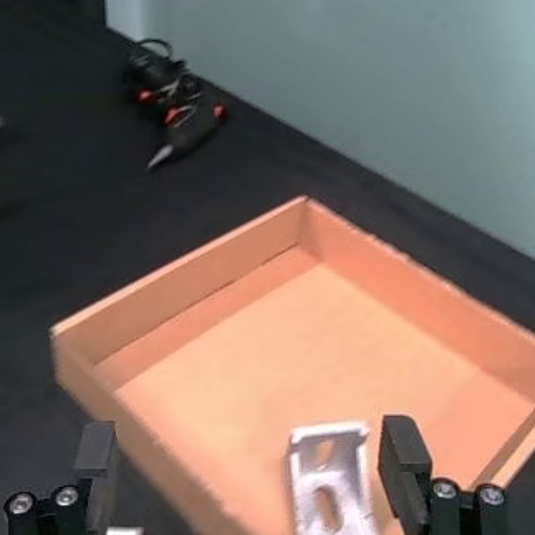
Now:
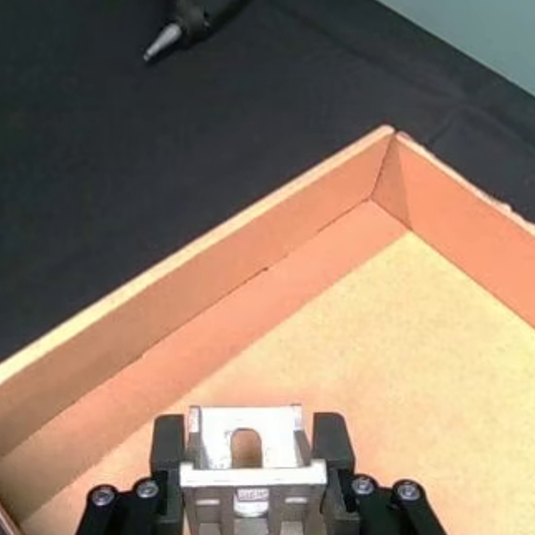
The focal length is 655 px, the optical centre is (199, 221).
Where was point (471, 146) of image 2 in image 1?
[361, 217]
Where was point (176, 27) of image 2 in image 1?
[169, 146]
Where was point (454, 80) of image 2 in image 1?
[352, 179]
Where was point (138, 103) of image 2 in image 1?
[146, 193]
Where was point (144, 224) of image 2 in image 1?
[154, 260]
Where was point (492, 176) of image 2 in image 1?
[375, 233]
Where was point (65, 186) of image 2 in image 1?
[103, 239]
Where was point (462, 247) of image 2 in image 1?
[351, 267]
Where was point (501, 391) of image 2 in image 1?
[374, 344]
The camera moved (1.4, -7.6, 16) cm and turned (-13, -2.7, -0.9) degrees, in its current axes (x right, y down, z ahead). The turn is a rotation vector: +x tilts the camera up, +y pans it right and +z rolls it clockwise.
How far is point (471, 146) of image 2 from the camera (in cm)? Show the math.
Match in image 1: (361, 217)
Lens distortion: small
Corrected for the turn = (361, 217) rotated by (13, 2.7, 0.9) degrees = (400, 67)
Parallax in y = 67 - 146 = -79 px
Pixels from centre = 67 - 221 = -154 px
Depth = (focal length * move down - pixels from centre * move ahead) / parallax = (655 * (-7.6) - (-154) * 16) / (-79) = (-4978 - (-2464)) / (-79) = -2514 / (-79) = 31.8 cm
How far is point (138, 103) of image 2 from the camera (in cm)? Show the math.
Match in image 1: (146, 193)
Lens distortion: small
Corrected for the turn = (146, 193) rotated by (13, 2.7, 0.9) degrees = (177, 40)
Parallax in y = 40 - 103 = -63 px
Pixels from centre = 40 - 221 = -181 px
Depth = (focal length * move down - pixels from centre * move ahead) / parallax = (655 * (-7.6) - (-181) * 16) / (-63) = (-4978 - (-2896)) / (-63) = -2082 / (-63) = 33.0 cm
